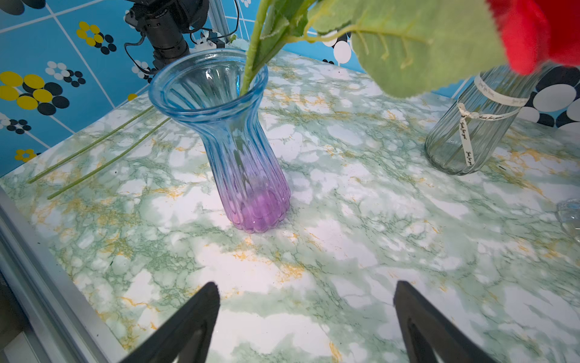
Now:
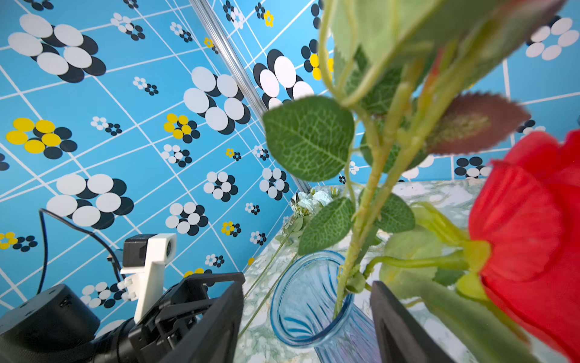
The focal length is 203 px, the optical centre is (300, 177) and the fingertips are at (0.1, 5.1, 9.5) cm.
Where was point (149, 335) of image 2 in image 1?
out of view
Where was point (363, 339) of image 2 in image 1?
[257, 148]
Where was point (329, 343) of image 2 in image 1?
[223, 133]
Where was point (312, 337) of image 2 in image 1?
[199, 109]
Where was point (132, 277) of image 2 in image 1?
out of view
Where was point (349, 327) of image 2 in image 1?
[246, 130]
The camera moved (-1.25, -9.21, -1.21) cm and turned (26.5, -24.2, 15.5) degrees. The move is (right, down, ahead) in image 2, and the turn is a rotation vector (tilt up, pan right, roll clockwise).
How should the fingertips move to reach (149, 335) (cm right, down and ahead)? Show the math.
In image 1: out of view, so can't triangulate
Depth by eye ≈ 21.7 cm
Right of the camera ≈ -16.4 cm
Down from the camera ≈ 15.8 cm
Offset = (right, down, depth) - fingertips = (-16.4, 15.8, 21.7) - (0.1, 5.1, 9.5) = (-16.5, 10.7, 12.2) cm
If I closed now, would that point be between the fingertips? no
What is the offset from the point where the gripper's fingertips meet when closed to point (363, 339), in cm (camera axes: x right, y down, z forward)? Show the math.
In image 1: (257, 148)
Lens distortion: small, but non-square pixels can throw off triangulation
Depth by eye ≈ 22.6 cm
Right of the camera ≈ 6.9 cm
Down from the camera ≈ 16.9 cm
Offset = (right, down, depth) - fingertips = (6.9, 16.9, 22.6) - (0.1, 5.1, 9.5) = (6.8, 11.8, 13.1) cm
If I closed now, would that point be between the fingertips? no
